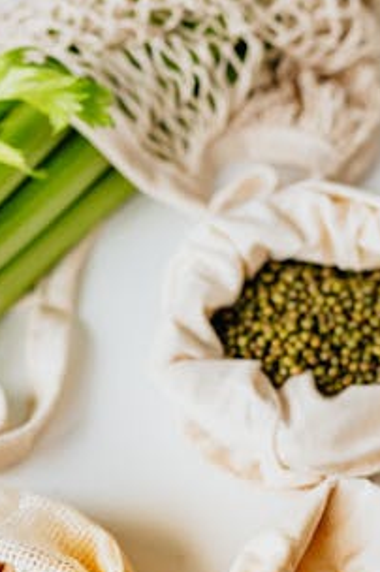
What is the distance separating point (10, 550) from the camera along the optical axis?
915mm

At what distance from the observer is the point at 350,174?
1181 millimetres

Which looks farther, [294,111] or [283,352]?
[294,111]

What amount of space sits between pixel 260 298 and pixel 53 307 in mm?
153

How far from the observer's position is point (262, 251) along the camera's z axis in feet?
3.48

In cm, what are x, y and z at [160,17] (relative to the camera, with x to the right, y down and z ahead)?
(-2, -20, 120)

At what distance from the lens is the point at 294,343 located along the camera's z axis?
3.36 feet

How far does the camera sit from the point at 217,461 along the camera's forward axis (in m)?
1.01

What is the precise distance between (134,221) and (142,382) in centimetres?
16

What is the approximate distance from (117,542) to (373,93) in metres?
0.43

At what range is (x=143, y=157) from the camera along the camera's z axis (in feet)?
3.72

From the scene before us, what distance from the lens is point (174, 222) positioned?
1173mm

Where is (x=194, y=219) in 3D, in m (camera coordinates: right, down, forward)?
(0.00, -0.05, 1.16)

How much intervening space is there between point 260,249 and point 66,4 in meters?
0.25

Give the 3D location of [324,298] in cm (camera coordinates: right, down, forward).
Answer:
(9, 1, 105)

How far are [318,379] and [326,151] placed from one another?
0.23 m

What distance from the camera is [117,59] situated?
1.17 metres

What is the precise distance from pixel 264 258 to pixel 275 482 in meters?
0.16

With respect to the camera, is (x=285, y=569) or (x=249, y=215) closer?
(x=285, y=569)

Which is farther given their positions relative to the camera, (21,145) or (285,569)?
(21,145)

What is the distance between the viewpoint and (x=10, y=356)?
43.2 inches
